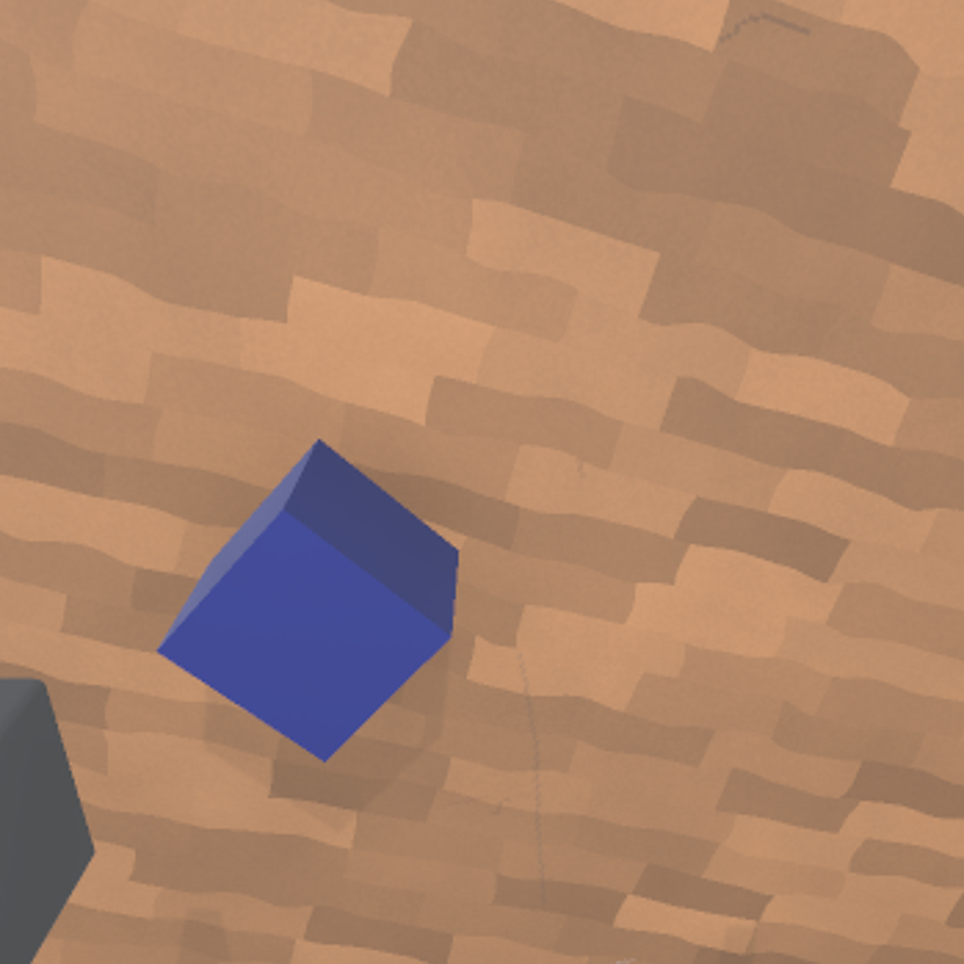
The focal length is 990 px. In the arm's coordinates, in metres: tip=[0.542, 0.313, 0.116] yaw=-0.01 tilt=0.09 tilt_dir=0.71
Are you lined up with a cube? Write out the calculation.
Cube: pixel (319, 606)
Going straight down, the gripper lands at: (533, 487)
Error right in the picture ≈ -0.029 m
Error up in the picture ≈ -0.006 m
Picture right, in the arm's axes = (cos(yaw), sin(yaw)) = (cos(-0.01), sin(-0.01)) = (1.000, -0.010)
Picture up, in the arm's axes = (-sin(yaw), cos(yaw)) = (0.010, 1.000)
Move = error right × picture right + error up × picture up = -0.029 × (1.000, -0.010) + (-0.006) × (0.010, 1.000) = (-0.029, -0.006) m
New position = tip + move = (0.542, 0.313) + (-0.029, -0.006) = (0.513, 0.307) m
Length of the move = √((-0.029)² + (-0.006)²) = 0.030 m
Lined up (within 0.02 m)? 0.030 ≥ 0.02, so no
